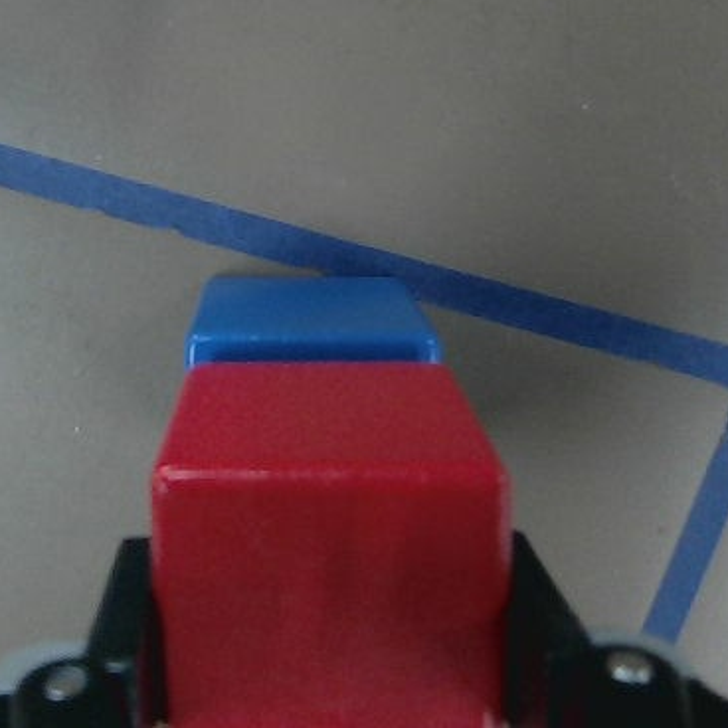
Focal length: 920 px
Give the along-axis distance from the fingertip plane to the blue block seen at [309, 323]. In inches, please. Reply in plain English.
Depth-wise, along the approach, the blue block seen at [309, 323] lies in front of the fingers by 1.2 inches.
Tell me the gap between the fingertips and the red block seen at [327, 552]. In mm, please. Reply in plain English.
Distance from the claw tips to the red block seen at [327, 552] is estimated at 33 millimetres.
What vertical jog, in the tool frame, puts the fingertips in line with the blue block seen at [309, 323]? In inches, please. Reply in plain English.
The up/down move of the end effector in its own frame that lines it up with the blue block seen at [309, 323] is 1.6 inches up.
